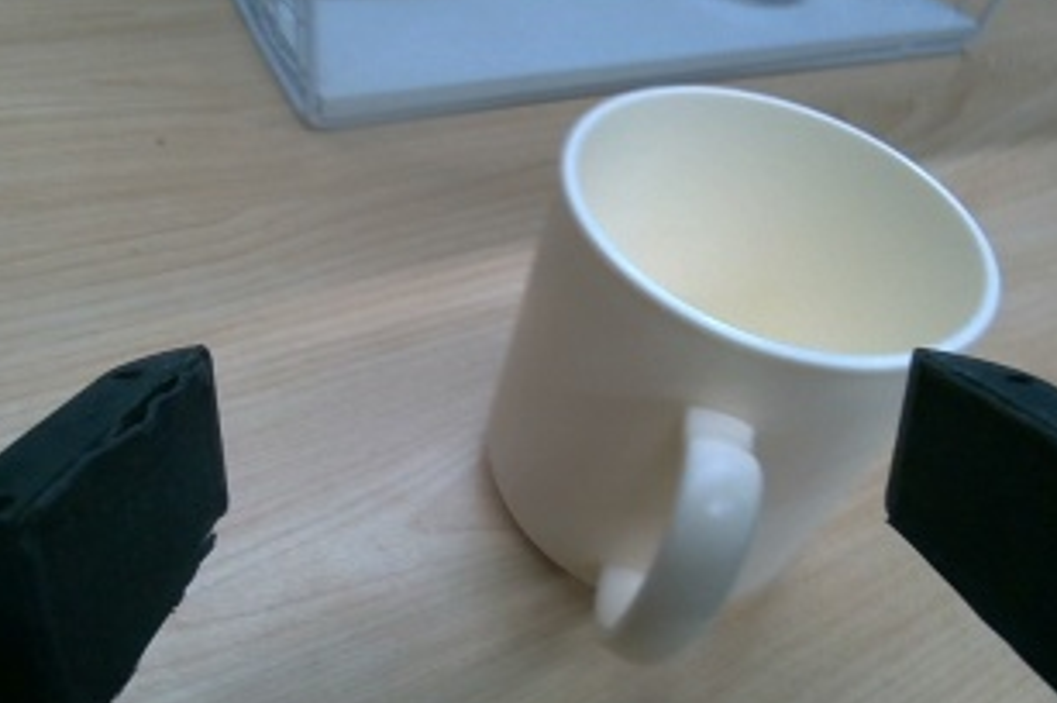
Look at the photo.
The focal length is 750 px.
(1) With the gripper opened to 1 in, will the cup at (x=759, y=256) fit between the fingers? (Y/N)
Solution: N
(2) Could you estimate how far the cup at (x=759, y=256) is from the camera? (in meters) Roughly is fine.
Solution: 0.19
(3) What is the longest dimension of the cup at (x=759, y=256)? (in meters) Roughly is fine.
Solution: 0.12
